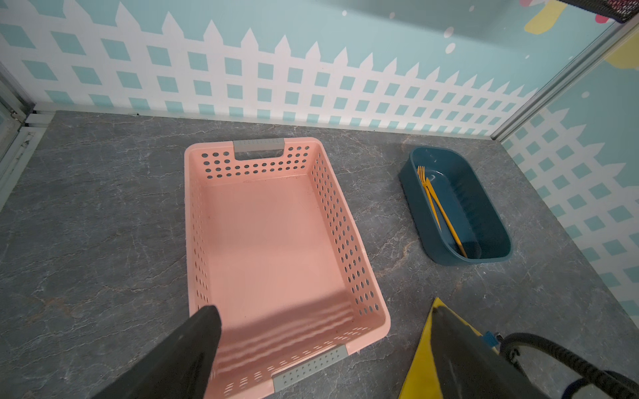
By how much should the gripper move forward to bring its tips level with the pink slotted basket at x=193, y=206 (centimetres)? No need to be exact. ~19 centimetres
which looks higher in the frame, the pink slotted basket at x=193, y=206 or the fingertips the pink slotted basket at x=193, y=206
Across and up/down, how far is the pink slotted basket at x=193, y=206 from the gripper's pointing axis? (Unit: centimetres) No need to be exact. 17 centimetres left, then 6 centimetres down
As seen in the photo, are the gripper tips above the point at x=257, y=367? yes
